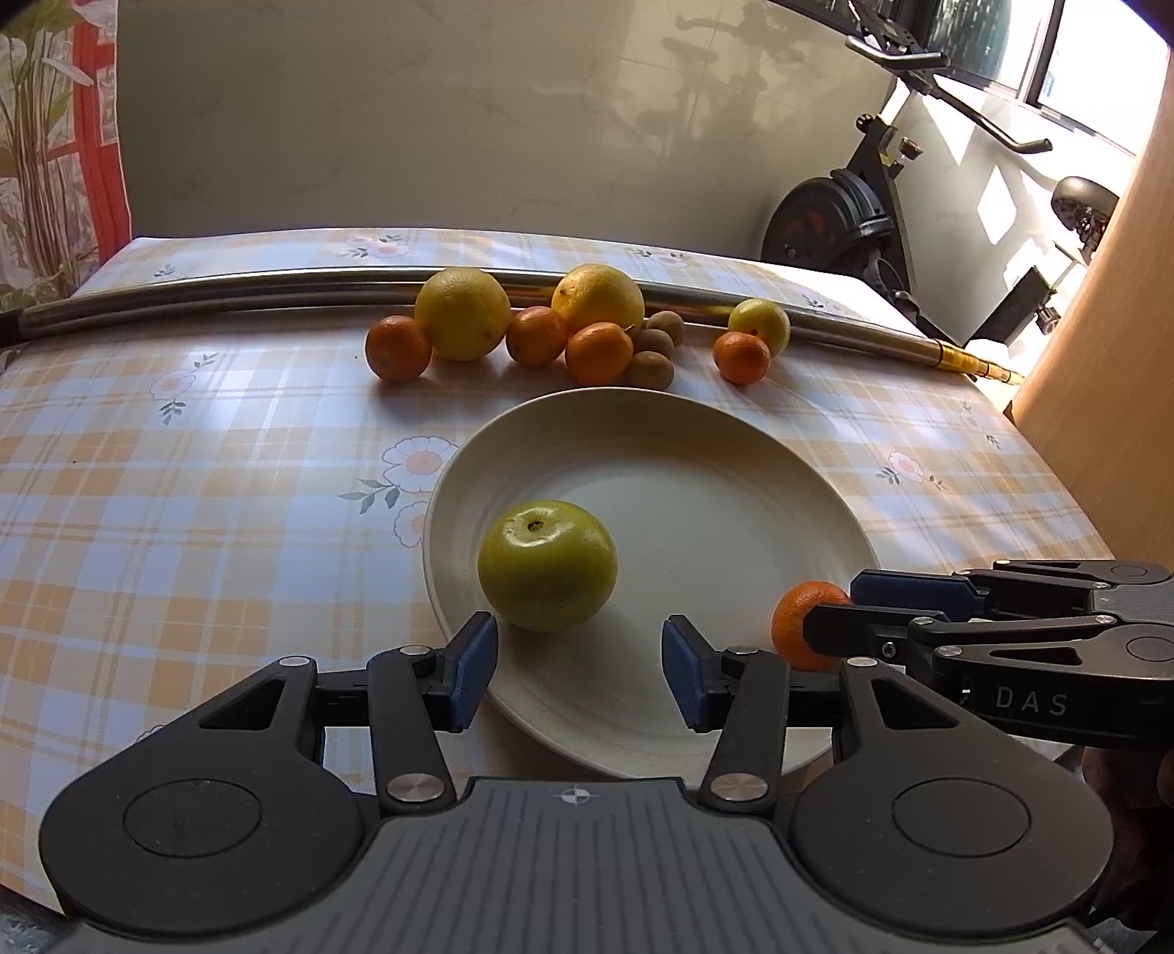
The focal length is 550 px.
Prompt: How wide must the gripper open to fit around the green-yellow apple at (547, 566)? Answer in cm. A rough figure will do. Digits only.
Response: 5

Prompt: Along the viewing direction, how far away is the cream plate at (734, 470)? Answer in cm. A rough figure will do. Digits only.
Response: 28

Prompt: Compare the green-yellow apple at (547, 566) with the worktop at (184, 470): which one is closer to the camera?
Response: green-yellow apple

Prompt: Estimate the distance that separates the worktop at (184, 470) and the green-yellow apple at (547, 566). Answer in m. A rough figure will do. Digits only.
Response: 0.20

